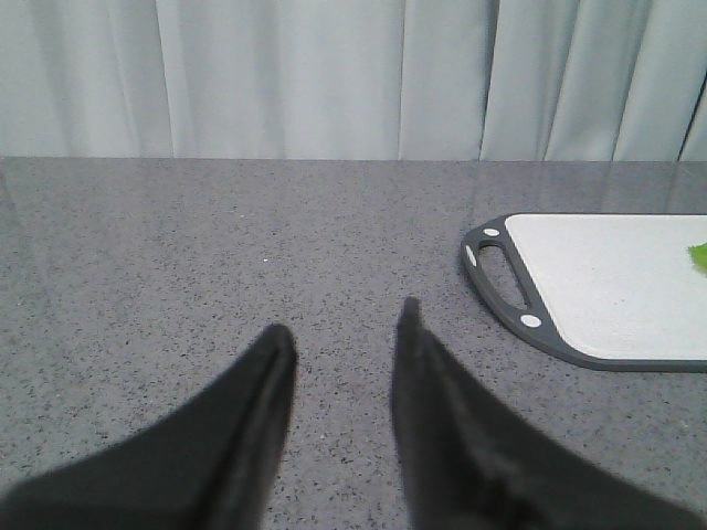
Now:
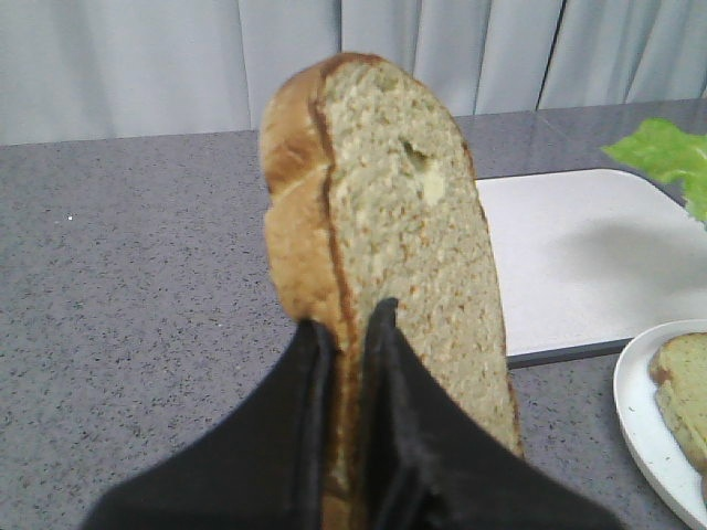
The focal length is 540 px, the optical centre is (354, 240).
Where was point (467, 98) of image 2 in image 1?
[606, 145]
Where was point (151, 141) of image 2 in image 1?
[314, 163]
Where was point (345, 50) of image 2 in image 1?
[492, 93]
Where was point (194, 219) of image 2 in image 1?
[351, 224]
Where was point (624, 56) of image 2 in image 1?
out of view
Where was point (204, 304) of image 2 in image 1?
[360, 287]
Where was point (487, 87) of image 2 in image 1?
[627, 135]
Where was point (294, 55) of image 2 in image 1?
[445, 96]
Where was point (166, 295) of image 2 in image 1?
[329, 277]
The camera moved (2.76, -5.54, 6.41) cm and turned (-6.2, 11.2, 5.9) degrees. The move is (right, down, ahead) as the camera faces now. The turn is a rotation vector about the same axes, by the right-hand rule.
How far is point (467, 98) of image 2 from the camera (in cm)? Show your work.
Match in image 1: (606, 145)
Lens distortion: small
With the camera's turn undone = (606, 145) rotated by (6.2, -11.2, -5.9) degrees = (478, 72)
Shift in y = 72 - 98 = -26 px
Pixels from centre = 72 - 240 = -168 px
Depth = (focal length * move down - pixels from centre * move ahead) / shift = (540 * (-5.54) - (-168) * 6.41) / (-26) = (-2991.6 - (-1076.88)) / (-26) = -1914.72 / (-26) = 73.6 cm
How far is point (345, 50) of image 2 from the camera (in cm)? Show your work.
Match in image 1: (492, 93)
Lens distortion: small
With the camera's turn undone = (492, 93) rotated by (6.2, -11.2, -5.9) degrees = (368, 25)
Shift in y = 25 - 50 = -25 px
Pixels from centre = 25 - 240 = -215 px
Depth = (focal length * move down - pixels from centre * move ahead) / shift = (540 * (-5.54) - (-215) * 6.41) / (-25) = (-2991.6 - (-1378.15)) / (-25) = -1613.45 / (-25) = 64.5 cm
